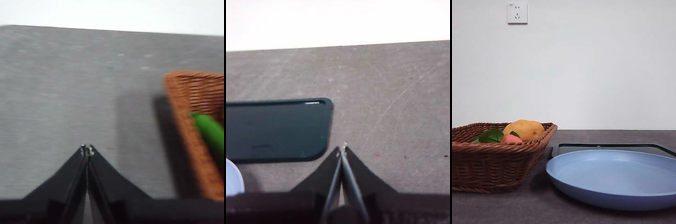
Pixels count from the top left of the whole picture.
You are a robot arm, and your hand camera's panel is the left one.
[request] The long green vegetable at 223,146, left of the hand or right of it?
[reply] right
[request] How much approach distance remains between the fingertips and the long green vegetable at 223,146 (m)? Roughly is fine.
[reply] 0.12
